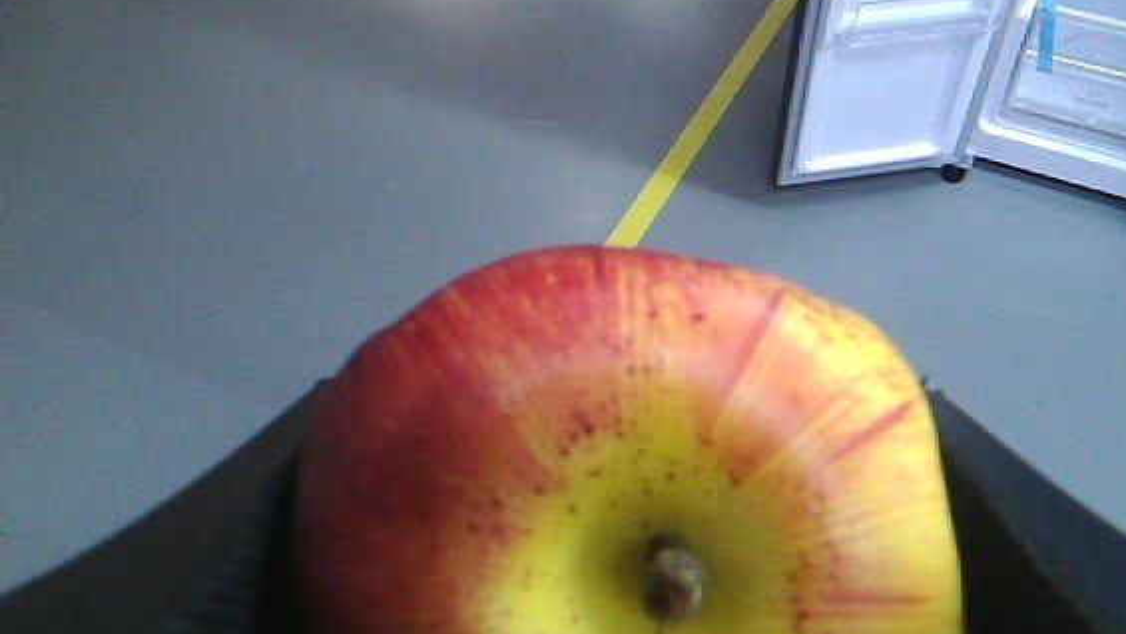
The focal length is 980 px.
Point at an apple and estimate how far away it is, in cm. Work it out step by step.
Pixel: (638, 519)
Edges: (299, 483), (943, 483)
Span in the image = 943 - 299 = 644 px
Real span ~ 6.1 cm
Distance = focal length * real span / span in the image = 980 * 6.1 / 644 = 9.3 cm
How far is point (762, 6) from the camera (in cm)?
240.1
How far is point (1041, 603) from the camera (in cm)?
7.8
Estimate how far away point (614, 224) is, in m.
1.837
